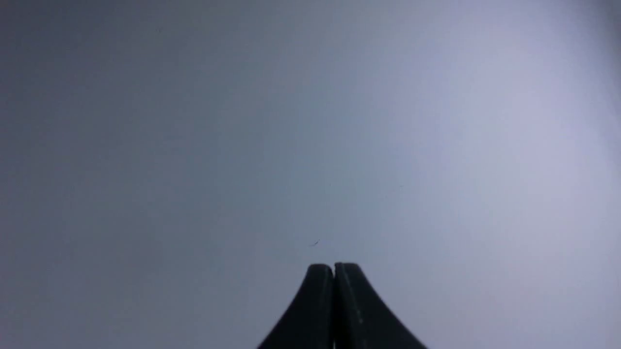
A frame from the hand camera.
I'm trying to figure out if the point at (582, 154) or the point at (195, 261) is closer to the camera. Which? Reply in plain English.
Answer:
The point at (195, 261) is nearer the lens.
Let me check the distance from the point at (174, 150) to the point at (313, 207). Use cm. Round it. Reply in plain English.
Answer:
It comes to 12 cm.
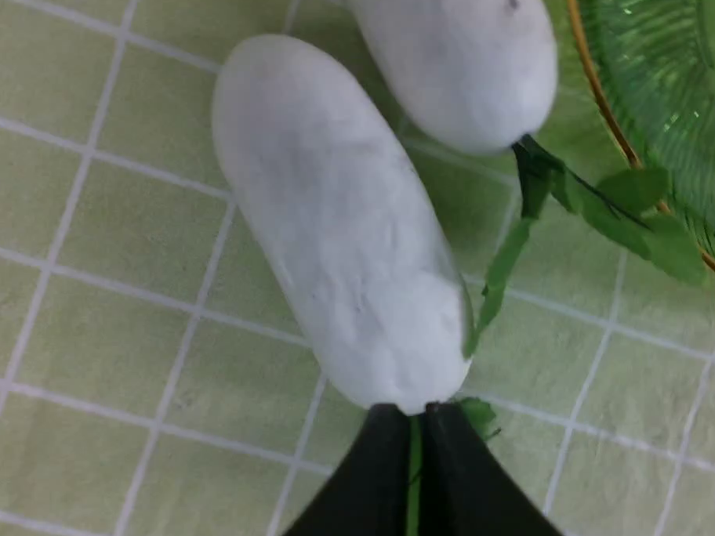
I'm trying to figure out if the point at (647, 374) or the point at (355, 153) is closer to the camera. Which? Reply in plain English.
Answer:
The point at (355, 153) is nearer the lens.
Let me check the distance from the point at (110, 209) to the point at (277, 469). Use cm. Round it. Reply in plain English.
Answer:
It comes to 10 cm.
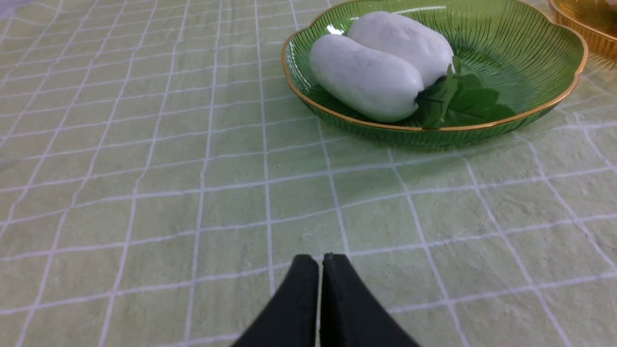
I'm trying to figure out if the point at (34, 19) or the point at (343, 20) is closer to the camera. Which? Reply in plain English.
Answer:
The point at (343, 20) is nearer the lens.
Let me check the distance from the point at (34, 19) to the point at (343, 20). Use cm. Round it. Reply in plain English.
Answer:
It comes to 48 cm.
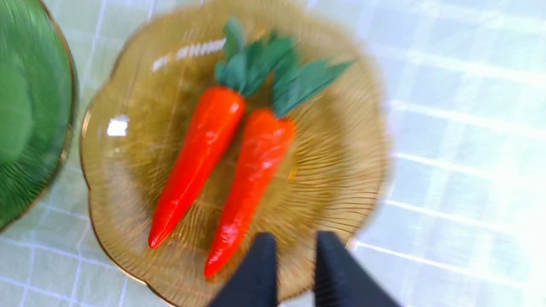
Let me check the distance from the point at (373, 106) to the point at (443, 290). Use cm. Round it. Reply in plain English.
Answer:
It comes to 18 cm.
